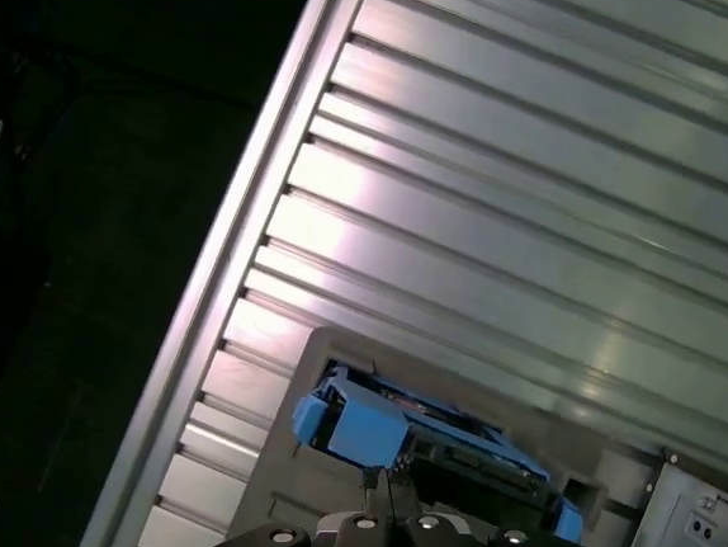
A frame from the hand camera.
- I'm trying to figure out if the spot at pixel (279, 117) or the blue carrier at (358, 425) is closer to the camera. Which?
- The blue carrier at (358, 425).
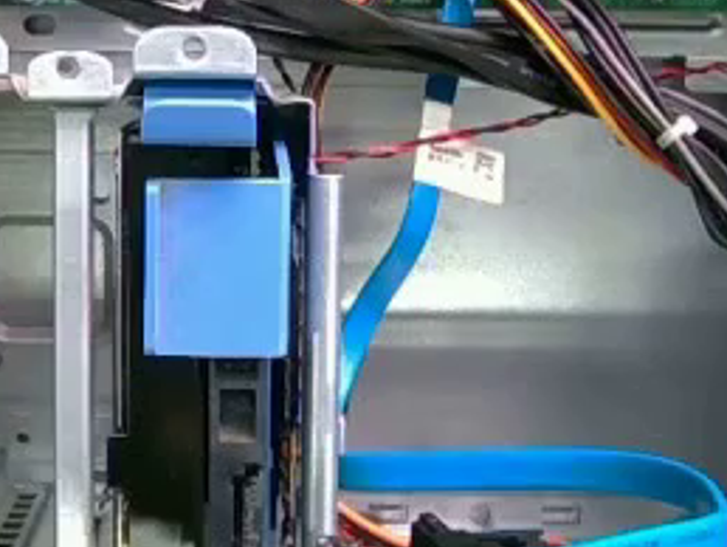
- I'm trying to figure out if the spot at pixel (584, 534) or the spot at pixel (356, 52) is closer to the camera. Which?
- The spot at pixel (356, 52).
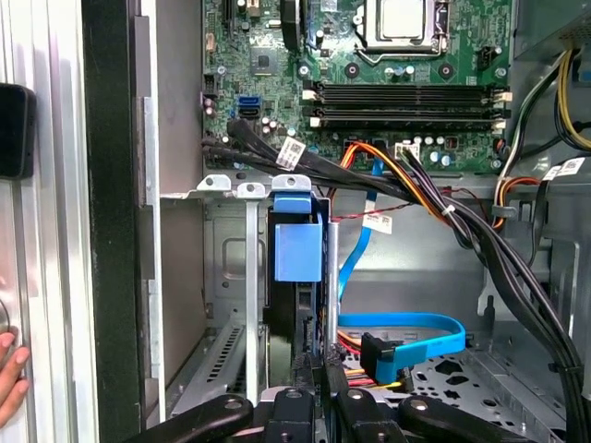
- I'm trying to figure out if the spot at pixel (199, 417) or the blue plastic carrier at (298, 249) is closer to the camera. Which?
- The spot at pixel (199, 417).
